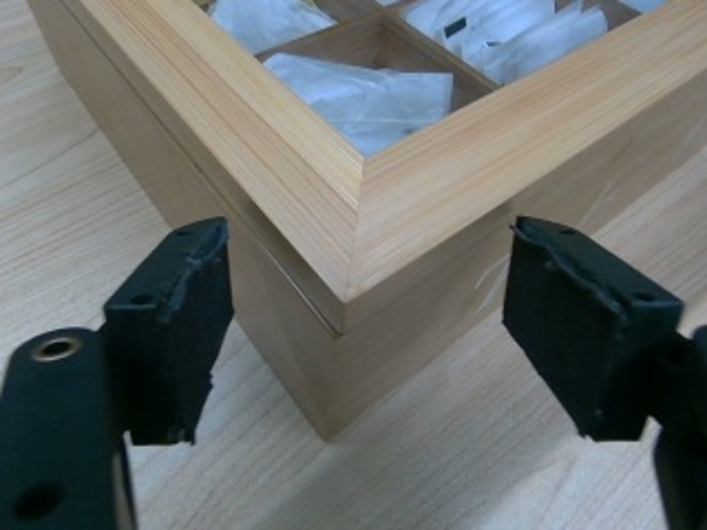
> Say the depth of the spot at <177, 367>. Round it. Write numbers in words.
seven centimetres
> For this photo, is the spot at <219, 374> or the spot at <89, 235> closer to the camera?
the spot at <219, 374>
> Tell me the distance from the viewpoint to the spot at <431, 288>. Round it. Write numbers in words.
eleven centimetres
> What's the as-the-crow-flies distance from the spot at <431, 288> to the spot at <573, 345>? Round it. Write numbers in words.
three centimetres
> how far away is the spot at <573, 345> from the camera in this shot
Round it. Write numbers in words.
eight centimetres
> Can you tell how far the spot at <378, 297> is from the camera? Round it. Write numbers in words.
nine centimetres
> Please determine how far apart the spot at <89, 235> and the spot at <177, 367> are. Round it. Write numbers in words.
fourteen centimetres
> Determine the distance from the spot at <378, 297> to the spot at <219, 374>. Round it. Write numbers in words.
nine centimetres
